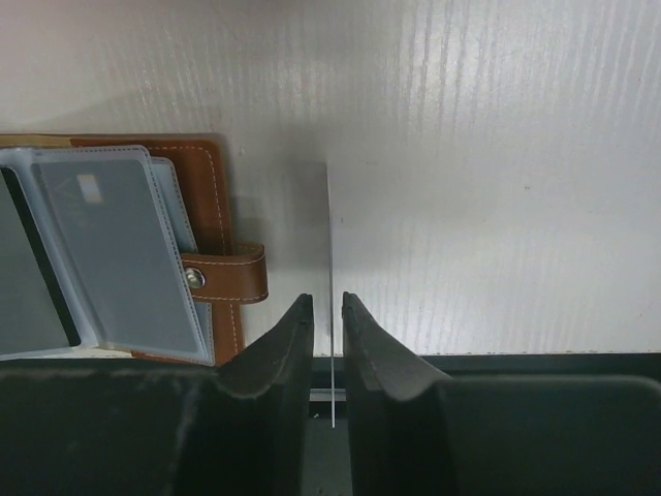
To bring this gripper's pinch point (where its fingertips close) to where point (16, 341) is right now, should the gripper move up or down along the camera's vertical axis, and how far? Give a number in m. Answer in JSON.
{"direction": "down", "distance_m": 0.025}

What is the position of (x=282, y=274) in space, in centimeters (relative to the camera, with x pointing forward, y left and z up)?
(17.9, 2.2, -0.9)

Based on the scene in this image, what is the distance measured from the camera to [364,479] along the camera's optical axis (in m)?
0.07

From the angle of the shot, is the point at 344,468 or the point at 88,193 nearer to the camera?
the point at 88,193

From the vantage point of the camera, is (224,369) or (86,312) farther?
(86,312)

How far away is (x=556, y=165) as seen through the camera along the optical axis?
0.15 metres

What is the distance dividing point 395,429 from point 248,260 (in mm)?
122

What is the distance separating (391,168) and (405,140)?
0.039 ft

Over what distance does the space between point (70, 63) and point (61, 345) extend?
0.433 ft

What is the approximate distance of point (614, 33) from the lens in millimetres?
130

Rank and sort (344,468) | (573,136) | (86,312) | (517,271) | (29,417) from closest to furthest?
(29,417) → (573,136) → (517,271) → (86,312) → (344,468)

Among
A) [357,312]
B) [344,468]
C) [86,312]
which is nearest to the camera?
[357,312]

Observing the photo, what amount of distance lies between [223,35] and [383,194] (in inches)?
3.17

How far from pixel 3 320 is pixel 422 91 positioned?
0.21 meters

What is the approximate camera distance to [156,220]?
0.16 metres

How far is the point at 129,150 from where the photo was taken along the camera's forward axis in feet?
0.50

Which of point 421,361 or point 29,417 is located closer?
point 29,417

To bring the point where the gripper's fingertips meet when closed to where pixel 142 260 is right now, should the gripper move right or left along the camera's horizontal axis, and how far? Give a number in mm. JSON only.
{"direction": "left", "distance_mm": 80}

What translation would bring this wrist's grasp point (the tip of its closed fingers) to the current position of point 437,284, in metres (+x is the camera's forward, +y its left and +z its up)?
(0.027, -0.048, 0.004)

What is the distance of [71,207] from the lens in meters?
0.16

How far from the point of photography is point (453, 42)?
0.440 feet

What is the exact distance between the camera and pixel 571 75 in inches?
5.35

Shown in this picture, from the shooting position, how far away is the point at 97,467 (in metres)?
0.03

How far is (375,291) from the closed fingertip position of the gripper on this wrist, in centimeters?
3.7

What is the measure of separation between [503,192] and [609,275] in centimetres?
6.2

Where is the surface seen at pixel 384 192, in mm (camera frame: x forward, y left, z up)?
(159, -21, 24)

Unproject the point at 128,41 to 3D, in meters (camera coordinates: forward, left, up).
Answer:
(0.140, 0.071, 0.074)
